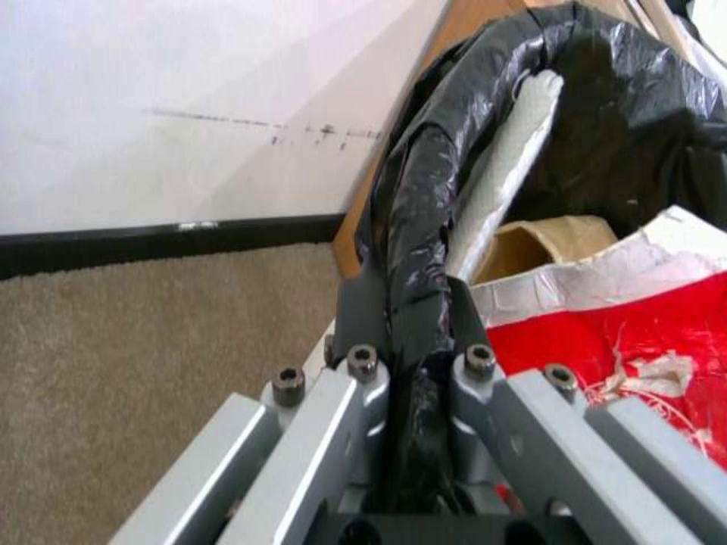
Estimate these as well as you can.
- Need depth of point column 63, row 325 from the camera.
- Around 17.5 in.
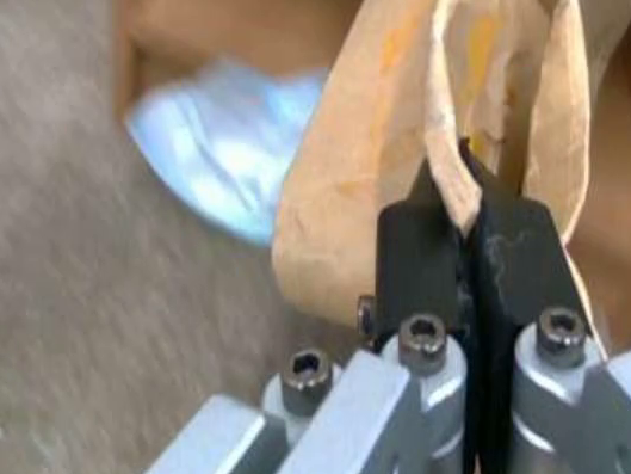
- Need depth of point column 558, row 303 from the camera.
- Around 3.7 in.
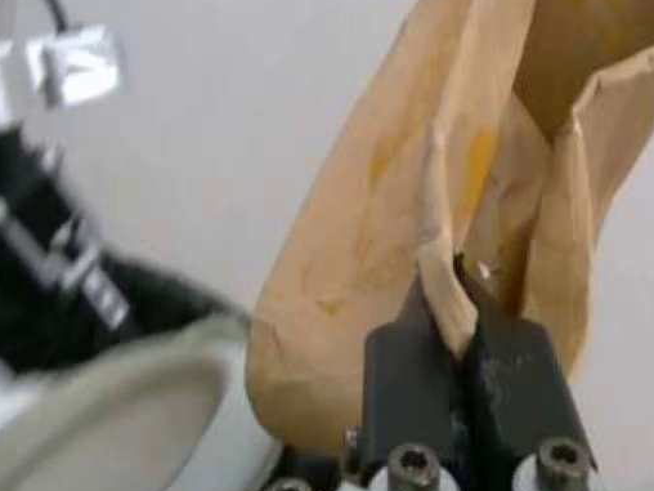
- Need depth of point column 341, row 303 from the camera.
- Around 5.6 in.
